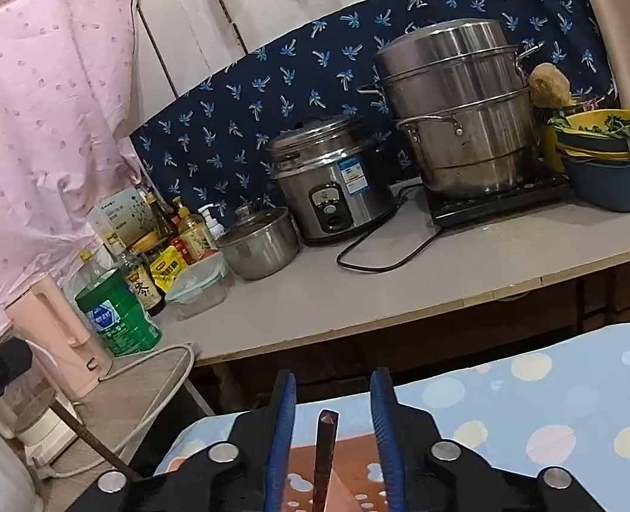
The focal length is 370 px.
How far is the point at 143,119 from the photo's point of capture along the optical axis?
46.50 inches

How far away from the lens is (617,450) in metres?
0.207

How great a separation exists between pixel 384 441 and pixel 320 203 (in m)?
0.719

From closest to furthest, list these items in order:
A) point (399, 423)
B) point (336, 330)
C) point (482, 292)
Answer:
point (399, 423), point (482, 292), point (336, 330)

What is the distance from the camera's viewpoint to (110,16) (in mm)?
912

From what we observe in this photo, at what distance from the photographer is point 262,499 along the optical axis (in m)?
0.063

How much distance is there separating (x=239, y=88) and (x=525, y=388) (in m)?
1.008

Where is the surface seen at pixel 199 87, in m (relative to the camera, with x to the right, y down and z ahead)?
(-0.348, -0.513, 1.001)

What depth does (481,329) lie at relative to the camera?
1.963 ft

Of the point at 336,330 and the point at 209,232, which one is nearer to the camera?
the point at 336,330

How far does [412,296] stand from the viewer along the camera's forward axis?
52.7cm

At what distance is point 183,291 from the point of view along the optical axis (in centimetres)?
77.7

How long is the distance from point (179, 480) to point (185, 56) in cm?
130.1

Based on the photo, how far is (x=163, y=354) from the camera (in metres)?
0.631

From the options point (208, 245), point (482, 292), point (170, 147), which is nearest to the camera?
point (482, 292)

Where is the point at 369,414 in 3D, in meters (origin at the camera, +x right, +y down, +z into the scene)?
(0.063, 0.185, 0.406)

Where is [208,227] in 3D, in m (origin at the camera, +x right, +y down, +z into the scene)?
(-0.319, -0.089, 1.085)

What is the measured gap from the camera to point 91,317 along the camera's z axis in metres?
0.670

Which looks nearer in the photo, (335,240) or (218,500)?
(218,500)

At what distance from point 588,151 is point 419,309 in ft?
1.281

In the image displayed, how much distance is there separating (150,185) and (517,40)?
4.049 feet

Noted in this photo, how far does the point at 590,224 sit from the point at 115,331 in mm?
918

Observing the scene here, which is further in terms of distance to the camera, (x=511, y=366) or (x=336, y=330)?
(x=336, y=330)
